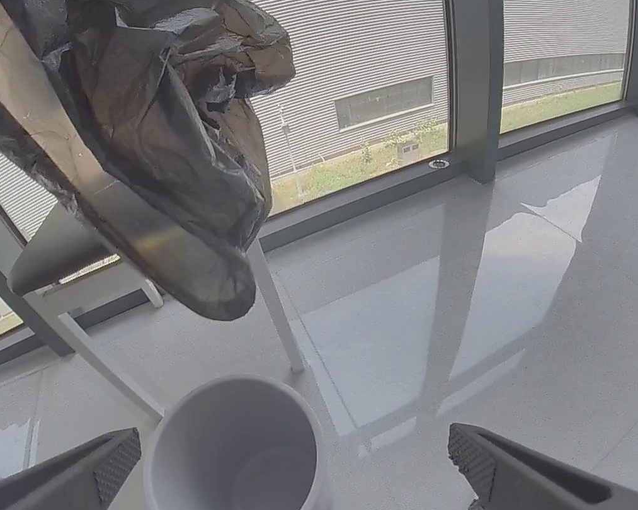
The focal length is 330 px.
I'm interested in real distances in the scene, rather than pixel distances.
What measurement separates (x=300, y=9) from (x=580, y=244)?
3.262ft

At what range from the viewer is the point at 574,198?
37.73 inches

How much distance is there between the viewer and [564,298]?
0.682m

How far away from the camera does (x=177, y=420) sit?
38.5 centimetres

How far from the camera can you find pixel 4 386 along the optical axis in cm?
71.1

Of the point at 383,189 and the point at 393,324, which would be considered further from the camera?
the point at 383,189

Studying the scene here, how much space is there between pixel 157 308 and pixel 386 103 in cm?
94.5

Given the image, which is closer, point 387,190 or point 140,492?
point 140,492

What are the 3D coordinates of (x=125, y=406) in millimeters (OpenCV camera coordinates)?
(-458, 359, 647)

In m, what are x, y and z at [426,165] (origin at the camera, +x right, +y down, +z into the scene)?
(0.383, -0.315, 1.119)

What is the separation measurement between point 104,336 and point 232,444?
1.995ft

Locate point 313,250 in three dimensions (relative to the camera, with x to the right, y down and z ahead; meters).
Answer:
(-0.014, -0.012, 0.970)

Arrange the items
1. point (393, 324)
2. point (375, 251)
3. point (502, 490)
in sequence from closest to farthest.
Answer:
point (502, 490), point (393, 324), point (375, 251)

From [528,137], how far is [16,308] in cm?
185.6

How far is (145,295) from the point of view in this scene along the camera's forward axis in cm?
89.4

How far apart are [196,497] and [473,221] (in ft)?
3.208

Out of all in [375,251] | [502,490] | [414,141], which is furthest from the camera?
[414,141]

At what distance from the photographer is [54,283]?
0.347 meters

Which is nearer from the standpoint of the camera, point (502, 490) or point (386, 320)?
point (502, 490)

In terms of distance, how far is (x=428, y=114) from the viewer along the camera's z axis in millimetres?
1060

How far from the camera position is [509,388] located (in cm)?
56.0

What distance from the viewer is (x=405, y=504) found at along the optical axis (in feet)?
1.451

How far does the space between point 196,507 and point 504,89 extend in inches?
60.54
